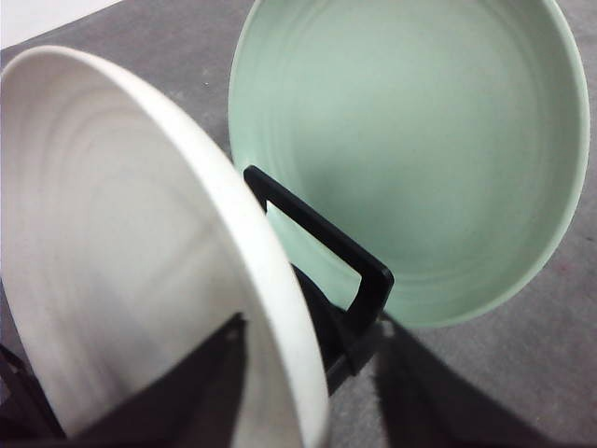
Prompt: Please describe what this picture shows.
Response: A white dish is held up close to the camera beside a black gripper, with a pale green dish resting on a grey surface behind it.

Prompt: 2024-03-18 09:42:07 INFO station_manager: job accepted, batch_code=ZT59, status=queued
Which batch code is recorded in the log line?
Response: The recorded batch code is ZT59.

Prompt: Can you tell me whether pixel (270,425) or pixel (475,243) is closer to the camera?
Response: Pixel (270,425)

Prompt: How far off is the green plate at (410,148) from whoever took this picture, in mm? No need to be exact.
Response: Around 234 mm

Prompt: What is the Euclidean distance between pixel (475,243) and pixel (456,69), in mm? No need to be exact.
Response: Around 86 mm

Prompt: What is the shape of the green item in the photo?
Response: Round and shallow

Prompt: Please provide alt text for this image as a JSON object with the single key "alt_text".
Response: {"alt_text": "A white dish near a black gripper, with a light green dish on a grey surface"}

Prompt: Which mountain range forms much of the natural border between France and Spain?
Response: The Pyrenees form much of the natural border between France and Spain.

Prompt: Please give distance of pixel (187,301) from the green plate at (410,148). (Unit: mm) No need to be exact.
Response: Around 145 mm

